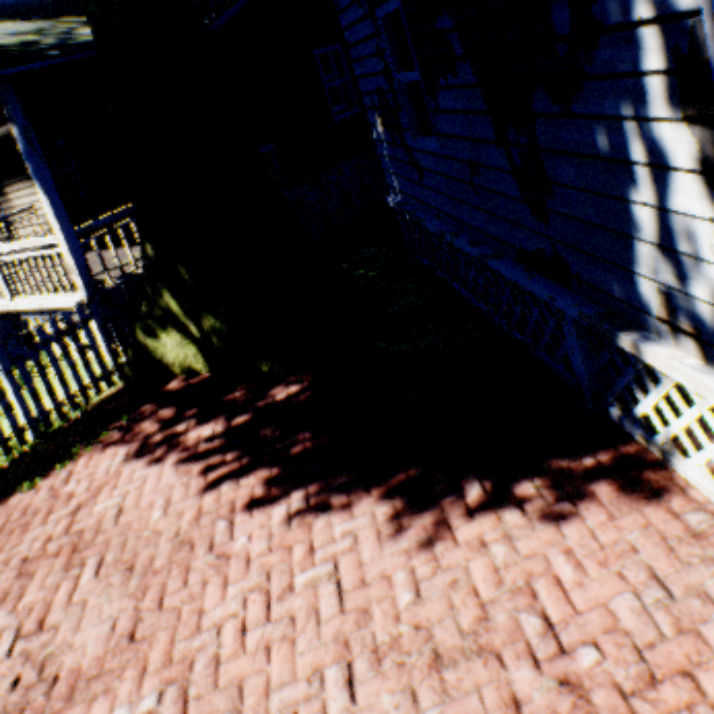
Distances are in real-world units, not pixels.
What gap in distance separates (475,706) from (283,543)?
1842 millimetres

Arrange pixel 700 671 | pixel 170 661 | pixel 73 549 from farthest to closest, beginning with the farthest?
pixel 73 549 → pixel 170 661 → pixel 700 671

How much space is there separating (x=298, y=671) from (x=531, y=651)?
1.28 metres

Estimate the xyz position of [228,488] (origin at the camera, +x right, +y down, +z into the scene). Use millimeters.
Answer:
(-1170, 1095, 5956)

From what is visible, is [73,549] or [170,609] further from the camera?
[73,549]

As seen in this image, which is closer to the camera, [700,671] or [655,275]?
[700,671]

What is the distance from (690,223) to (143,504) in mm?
4880

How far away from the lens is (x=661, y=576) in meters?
4.09

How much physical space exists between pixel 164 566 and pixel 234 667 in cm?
126

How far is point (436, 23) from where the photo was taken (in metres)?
5.37

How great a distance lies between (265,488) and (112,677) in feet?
6.02

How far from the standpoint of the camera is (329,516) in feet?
17.2

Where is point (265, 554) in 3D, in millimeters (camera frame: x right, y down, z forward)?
(-711, 1379, 5071)

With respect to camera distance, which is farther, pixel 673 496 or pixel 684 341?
pixel 673 496

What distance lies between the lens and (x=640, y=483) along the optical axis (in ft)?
15.6

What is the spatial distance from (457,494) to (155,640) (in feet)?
7.47

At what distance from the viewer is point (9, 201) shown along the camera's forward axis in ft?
62.4

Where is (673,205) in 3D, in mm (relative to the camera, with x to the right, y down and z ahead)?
(1539, -781, 3408)

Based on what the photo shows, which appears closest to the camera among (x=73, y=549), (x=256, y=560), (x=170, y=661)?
(x=170, y=661)

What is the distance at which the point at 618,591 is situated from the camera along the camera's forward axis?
4.08m

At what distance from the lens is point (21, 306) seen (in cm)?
1047

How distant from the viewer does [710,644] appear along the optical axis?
12.1ft

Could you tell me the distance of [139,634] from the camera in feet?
15.3
